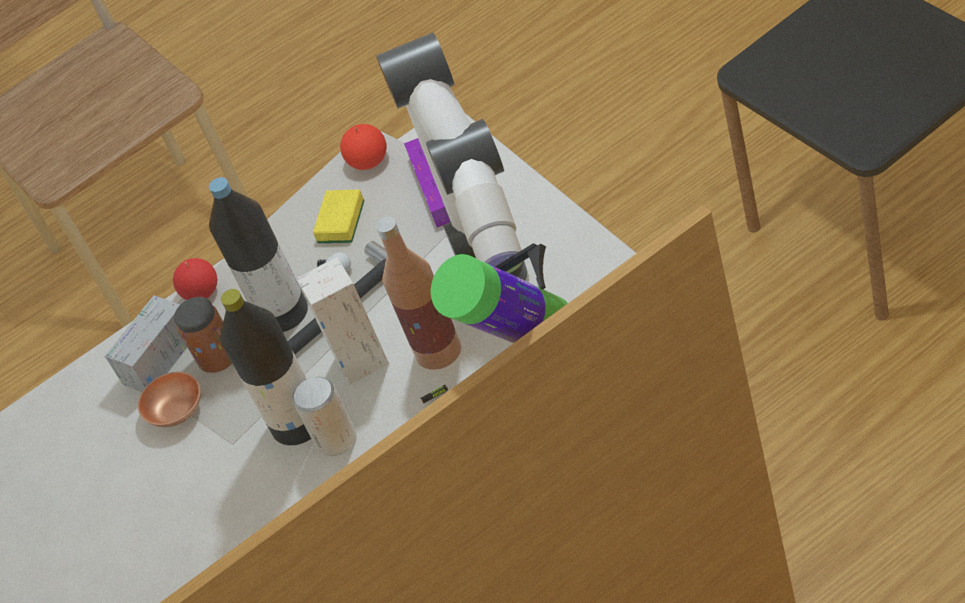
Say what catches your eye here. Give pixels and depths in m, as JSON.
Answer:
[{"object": "bowl", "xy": [170, 399], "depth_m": 2.956}, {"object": "can", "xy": [324, 416], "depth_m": 2.732}]

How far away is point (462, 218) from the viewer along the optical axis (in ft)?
8.702

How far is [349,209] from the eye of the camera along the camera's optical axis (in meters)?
3.103

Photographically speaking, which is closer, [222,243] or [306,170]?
[222,243]

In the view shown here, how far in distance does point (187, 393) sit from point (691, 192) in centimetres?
155.2

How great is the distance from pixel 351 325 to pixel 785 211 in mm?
1503

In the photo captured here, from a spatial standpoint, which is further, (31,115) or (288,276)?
(31,115)

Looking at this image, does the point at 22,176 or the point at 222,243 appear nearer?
the point at 222,243

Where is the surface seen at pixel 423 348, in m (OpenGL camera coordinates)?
(-0.092, -0.073, -2.831)

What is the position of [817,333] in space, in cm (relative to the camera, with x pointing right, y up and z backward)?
(69.2, -6.6, -377.9)

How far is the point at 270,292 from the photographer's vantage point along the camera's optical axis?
292.5 cm

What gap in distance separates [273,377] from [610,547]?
2.025ft

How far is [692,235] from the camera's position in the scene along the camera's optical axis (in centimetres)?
259.5

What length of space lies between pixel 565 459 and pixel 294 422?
0.423 meters

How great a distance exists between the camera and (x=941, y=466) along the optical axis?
3504 mm

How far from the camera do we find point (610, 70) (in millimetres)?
4440

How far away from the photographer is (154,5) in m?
5.050

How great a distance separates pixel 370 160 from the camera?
10.353ft
